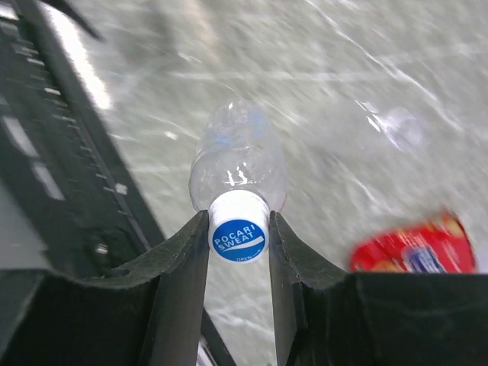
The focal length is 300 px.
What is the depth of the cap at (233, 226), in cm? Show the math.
Physical size ≈ 2.6 cm
Edge pixels: (210, 226), (268, 226)
Apparent size = 268 − 210 = 58 px
Distance = focal length × physical size ÷ apparent size = 300 × 2.6 ÷ 58 = 13.4 cm
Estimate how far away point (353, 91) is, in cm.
45.2
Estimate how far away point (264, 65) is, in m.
0.421
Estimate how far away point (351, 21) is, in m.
0.432
